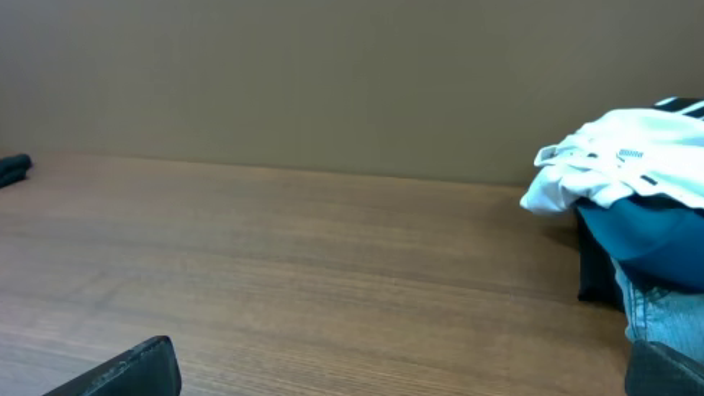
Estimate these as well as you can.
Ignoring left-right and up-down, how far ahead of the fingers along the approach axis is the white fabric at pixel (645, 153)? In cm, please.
30.4 centimeters
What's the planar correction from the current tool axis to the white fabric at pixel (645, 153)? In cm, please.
Right 19.6 centimeters, down 6.5 centimeters
